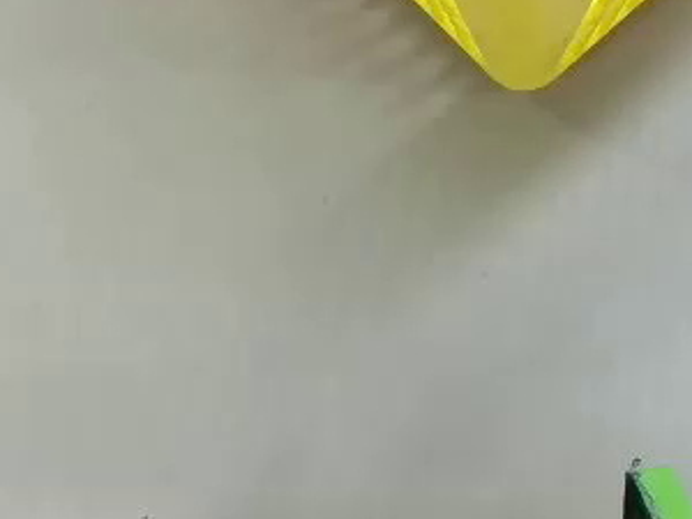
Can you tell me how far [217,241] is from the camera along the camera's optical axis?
0.843ft

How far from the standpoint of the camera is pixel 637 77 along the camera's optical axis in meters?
0.240

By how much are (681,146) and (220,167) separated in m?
0.142

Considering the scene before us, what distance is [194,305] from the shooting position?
10.08 inches

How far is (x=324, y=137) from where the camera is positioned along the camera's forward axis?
10.03 inches

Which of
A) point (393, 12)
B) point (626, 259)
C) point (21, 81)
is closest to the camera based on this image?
point (626, 259)

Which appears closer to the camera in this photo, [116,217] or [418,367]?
[418,367]

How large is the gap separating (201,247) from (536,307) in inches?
4.07

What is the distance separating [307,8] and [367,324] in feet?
0.337

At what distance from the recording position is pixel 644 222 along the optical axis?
0.771ft

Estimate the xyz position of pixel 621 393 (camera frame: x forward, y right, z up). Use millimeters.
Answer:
(231, 79, -39)

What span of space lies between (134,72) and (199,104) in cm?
2.7

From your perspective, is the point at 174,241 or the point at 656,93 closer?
the point at 656,93

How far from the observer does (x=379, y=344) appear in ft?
0.802

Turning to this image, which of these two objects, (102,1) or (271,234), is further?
(102,1)

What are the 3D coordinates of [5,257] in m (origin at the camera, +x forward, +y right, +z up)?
(0.270, -0.116, 0.000)

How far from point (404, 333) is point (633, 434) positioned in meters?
0.073

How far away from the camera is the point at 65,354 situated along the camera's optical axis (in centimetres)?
26.2

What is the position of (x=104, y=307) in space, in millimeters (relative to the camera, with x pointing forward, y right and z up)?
(261, -78, -16)

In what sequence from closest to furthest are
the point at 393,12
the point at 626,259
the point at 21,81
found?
the point at 626,259 < the point at 393,12 < the point at 21,81

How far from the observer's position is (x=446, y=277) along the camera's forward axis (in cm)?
24.4

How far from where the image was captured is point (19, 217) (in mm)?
271

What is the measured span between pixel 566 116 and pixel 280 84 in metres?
0.090
